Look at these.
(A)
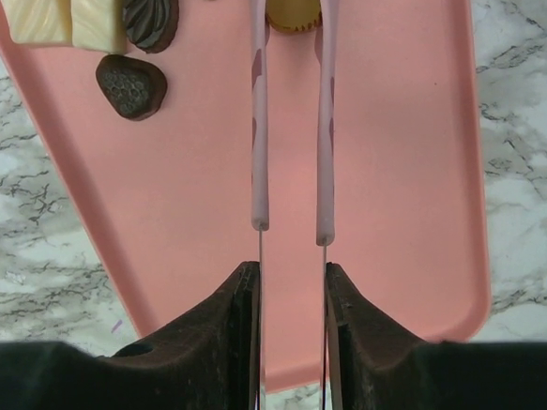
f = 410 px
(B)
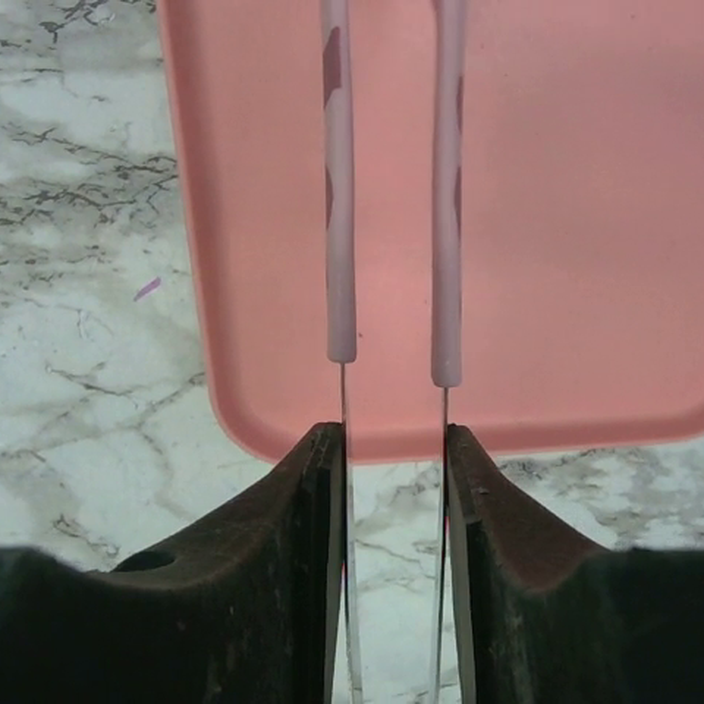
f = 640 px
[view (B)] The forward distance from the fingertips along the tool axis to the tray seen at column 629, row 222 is 11 cm.
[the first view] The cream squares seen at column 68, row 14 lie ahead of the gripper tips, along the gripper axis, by 11 cm.
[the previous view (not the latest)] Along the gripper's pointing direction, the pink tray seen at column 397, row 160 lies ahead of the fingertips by 9 cm.
